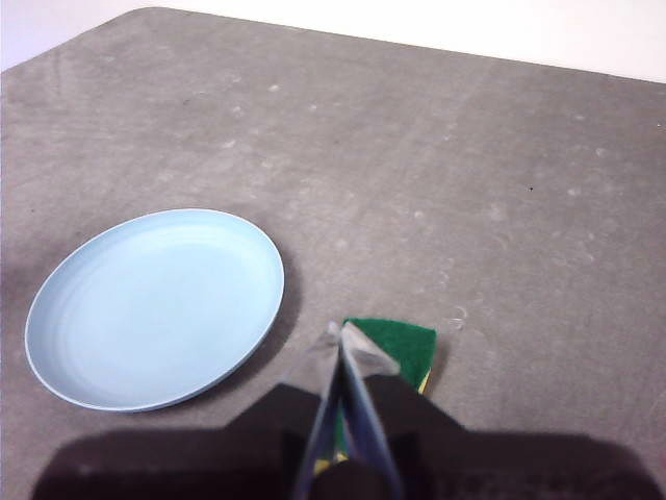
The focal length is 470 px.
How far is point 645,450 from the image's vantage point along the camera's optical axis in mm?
301

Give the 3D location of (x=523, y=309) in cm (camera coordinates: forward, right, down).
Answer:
(38.2, 14.8, 5.0)

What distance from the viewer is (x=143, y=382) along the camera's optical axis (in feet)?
1.137

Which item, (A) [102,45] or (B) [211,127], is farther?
(A) [102,45]

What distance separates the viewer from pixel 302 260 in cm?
43.3

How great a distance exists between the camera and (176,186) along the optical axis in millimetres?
520

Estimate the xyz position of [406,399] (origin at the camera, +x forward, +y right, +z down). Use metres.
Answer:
(0.089, 0.012, 0.029)

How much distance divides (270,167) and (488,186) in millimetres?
242

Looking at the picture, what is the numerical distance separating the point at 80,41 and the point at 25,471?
2.531 ft

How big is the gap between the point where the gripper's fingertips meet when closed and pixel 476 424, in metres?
0.234

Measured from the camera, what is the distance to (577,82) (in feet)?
2.089

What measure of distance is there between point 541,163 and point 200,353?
0.403 metres

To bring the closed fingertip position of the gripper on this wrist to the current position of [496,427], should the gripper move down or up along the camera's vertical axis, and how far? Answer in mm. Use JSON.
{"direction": "down", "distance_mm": 91}

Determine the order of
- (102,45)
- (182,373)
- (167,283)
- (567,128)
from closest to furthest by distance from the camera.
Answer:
(182,373), (167,283), (567,128), (102,45)

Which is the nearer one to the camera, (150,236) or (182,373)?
(182,373)

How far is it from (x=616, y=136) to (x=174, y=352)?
0.524 m

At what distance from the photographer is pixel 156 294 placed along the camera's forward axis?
0.405m

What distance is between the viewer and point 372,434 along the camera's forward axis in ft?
0.278

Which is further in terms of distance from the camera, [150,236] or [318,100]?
[318,100]

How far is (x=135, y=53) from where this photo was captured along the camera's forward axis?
0.776 meters

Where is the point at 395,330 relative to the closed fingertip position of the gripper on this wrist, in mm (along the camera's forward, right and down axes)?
(208, 38, 28)

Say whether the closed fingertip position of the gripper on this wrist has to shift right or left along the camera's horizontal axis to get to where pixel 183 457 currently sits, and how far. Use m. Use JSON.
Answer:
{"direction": "left", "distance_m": 0.019}

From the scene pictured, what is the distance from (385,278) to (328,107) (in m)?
0.305

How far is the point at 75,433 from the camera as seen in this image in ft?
1.080

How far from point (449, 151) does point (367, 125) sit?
4.39 inches

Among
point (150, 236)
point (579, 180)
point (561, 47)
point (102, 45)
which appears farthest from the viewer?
point (102, 45)

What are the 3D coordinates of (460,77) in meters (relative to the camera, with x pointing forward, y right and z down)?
(0.666, 0.168, -0.242)
